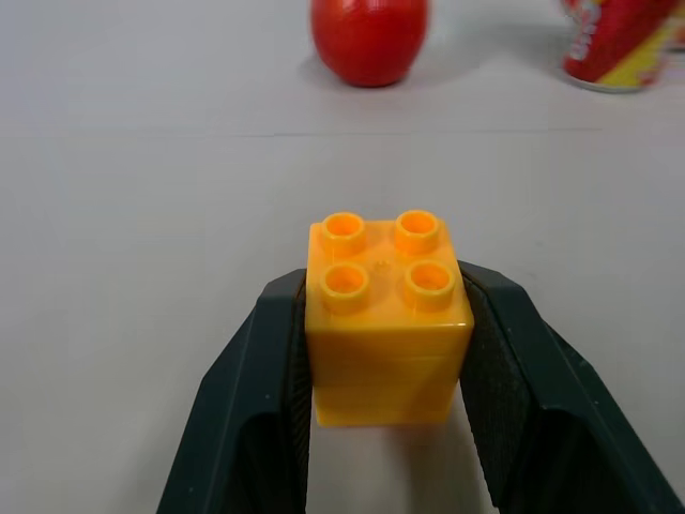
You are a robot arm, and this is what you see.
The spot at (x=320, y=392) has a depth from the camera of 9.1 cm.
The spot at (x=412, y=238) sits 8.8 cm from the camera.
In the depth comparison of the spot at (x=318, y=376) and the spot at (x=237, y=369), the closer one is the spot at (x=237, y=369).
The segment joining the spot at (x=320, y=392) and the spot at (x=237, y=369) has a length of 3.1 cm.
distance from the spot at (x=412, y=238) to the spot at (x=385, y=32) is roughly 17.8 cm
